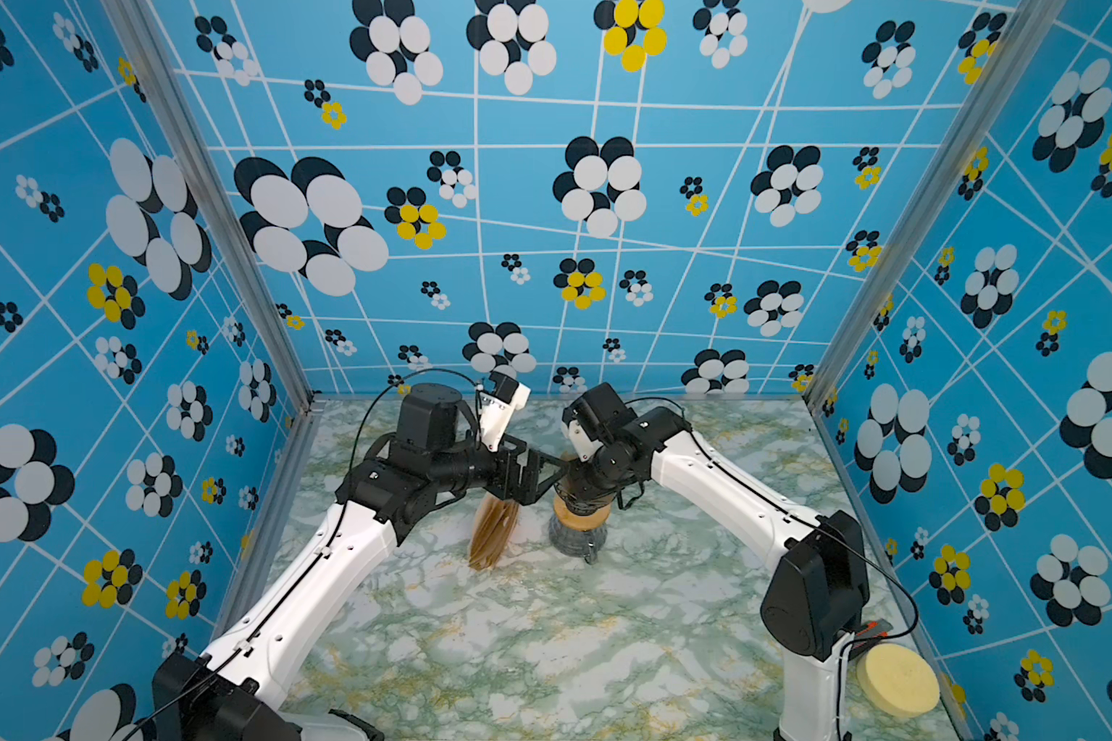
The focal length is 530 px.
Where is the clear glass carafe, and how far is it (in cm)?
(586, 544), 89.9 cm
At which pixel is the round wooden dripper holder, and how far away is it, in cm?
(582, 523), 90.4 cm
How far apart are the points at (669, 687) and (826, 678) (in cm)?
31.4
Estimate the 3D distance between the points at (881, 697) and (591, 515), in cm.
50.2
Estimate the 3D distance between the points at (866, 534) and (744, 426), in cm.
31.5
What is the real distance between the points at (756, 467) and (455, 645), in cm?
69.8
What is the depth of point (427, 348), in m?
1.18
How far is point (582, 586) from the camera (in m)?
0.94
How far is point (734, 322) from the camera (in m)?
1.12
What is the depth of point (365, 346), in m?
1.17
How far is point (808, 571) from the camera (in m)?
0.48
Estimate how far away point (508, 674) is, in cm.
84.5
